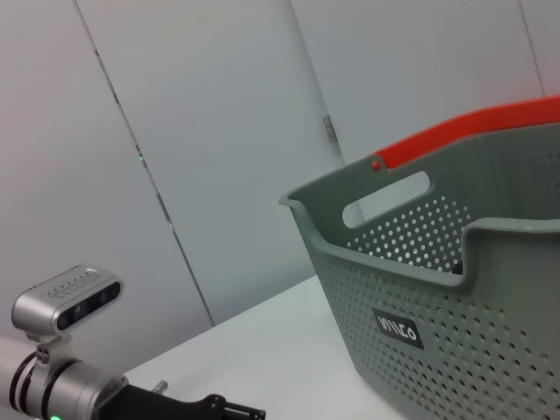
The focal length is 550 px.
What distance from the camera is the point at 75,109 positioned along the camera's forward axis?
79.7 cm

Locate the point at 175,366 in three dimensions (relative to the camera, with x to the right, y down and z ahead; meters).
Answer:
(-0.142, 0.214, 0.762)

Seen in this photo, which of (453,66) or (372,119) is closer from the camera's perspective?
(453,66)

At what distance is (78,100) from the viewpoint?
2.612ft

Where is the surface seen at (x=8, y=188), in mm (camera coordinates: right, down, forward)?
(-378, -30, 789)

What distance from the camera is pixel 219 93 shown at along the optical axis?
85.0 centimetres

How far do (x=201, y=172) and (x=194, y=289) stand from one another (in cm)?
18.6

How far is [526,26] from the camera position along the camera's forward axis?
539 millimetres

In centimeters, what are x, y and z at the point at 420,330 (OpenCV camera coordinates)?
(9.4, 8.0, 36.9)

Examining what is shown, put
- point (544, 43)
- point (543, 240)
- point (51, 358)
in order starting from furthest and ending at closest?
point (544, 43) > point (51, 358) > point (543, 240)

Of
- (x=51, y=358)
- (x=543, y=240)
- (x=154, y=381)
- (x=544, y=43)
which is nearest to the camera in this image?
(x=543, y=240)

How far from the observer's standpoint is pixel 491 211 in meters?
0.610

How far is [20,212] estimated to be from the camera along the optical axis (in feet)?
2.617

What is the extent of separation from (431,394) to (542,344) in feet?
0.464

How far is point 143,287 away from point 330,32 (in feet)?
1.556

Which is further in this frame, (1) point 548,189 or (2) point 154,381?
(2) point 154,381

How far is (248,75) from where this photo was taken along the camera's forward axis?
85.8 centimetres

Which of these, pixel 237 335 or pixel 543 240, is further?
pixel 237 335

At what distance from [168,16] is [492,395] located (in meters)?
0.685

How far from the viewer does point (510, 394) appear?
12.23 inches

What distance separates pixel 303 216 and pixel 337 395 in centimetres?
19.6

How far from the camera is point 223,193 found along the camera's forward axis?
87.5cm

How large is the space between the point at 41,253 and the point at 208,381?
12.82 inches
